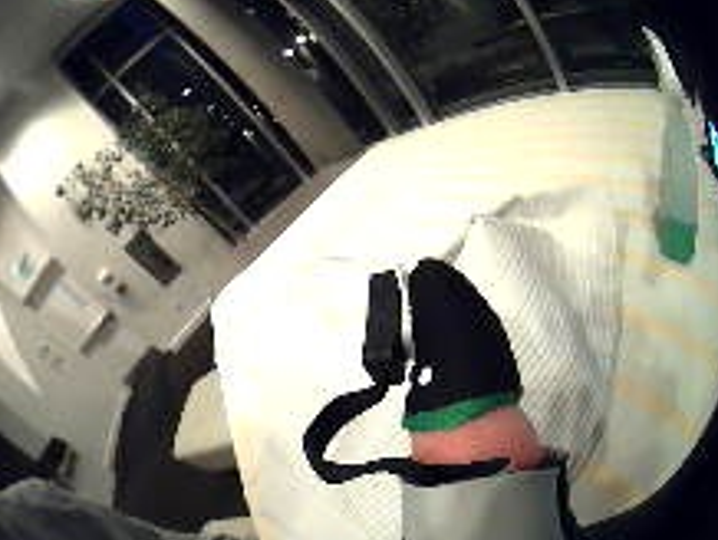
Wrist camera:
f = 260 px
Q: Please tell me whether point <337, 116> or point <436, 199> is farther from the camera.
A: point <337, 116>
Q: distance from camera to point <393, 189> (centimeters)?
A: approximately 62.7 centimetres
Q: Is point <228, 83> nearer than 100 centimetres to the camera or not? Yes or no?
A: no
Q: Length of the straight line joining point <228, 83> and point <265, 77> (centimeters)?
A: approximately 97.6 centimetres
Q: Depth of point <265, 77> minus depth of point <528, 146> (centimeters)?
A: approximately 145.9 centimetres
Q: Point <261, 442> — depth (centimeters)?
A: approximately 28.0 centimetres
Q: Taking depth into account, what's the distance between point <528, 146> and point <393, 189> (centimeters)?
A: approximately 32.1 centimetres
